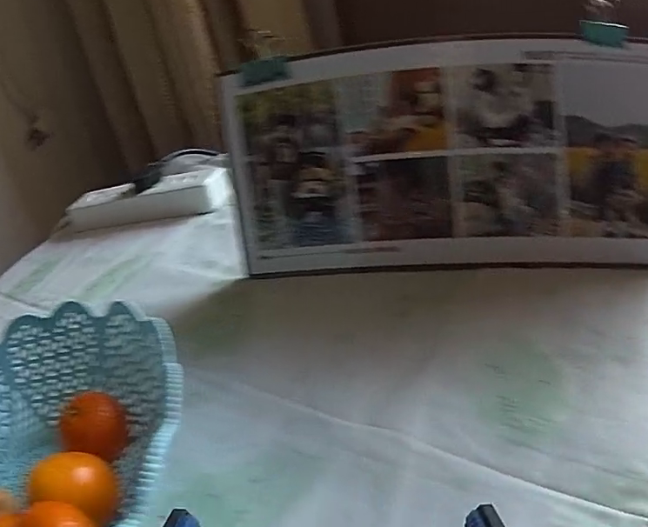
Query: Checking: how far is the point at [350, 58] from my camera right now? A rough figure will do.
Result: approximately 31 cm
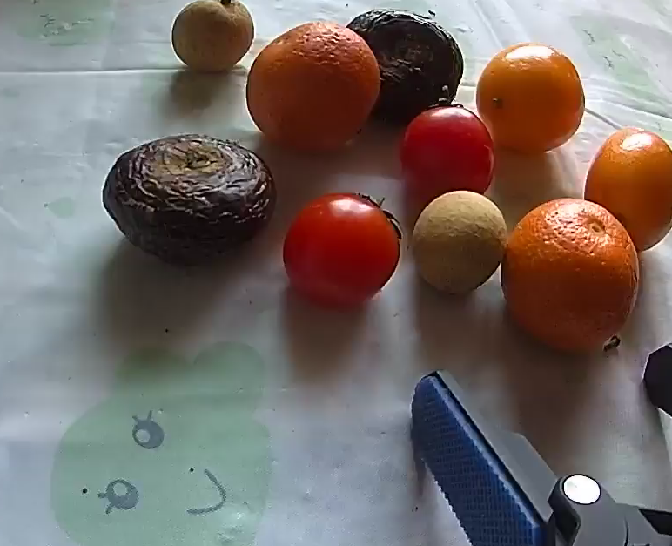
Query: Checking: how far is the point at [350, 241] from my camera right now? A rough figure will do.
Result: approximately 12 cm
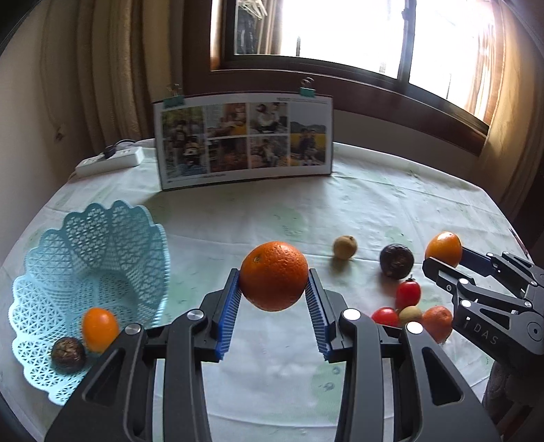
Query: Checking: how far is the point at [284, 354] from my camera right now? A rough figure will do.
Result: approximately 15 cm
